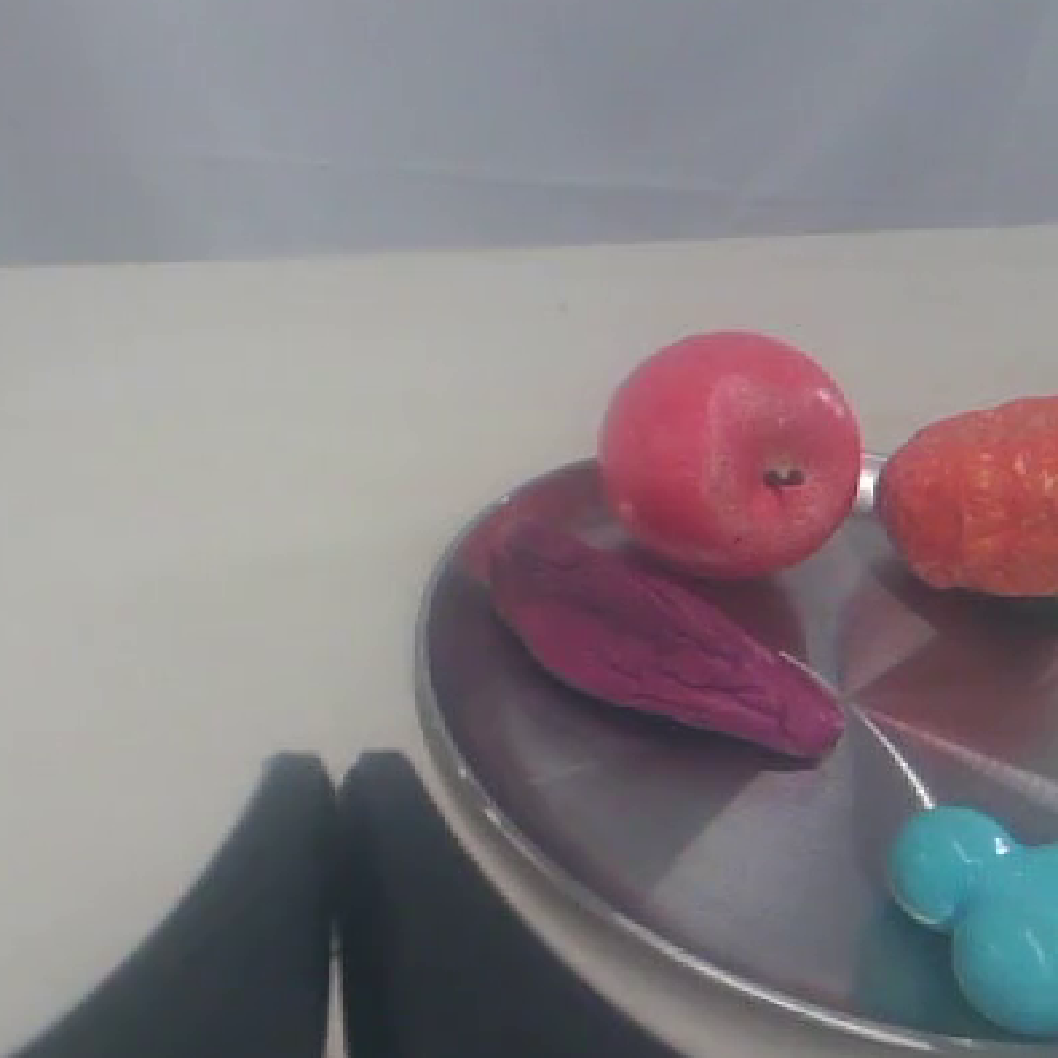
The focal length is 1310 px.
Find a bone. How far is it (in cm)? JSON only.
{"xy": [1032, 914], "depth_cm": 28.7}
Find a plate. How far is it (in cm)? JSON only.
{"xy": [566, 837], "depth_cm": 33.3}
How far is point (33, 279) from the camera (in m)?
0.636
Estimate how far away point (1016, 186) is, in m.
0.929
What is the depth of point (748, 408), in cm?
38.5
